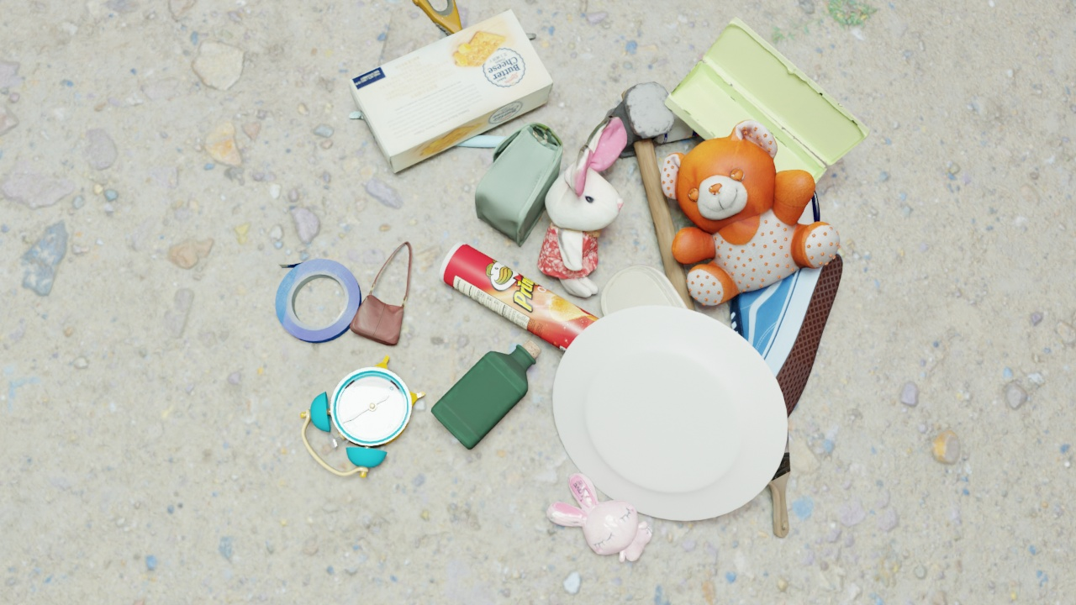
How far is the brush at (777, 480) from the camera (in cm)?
83.5
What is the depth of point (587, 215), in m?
0.789
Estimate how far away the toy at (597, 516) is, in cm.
82.1
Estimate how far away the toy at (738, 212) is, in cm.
80.5
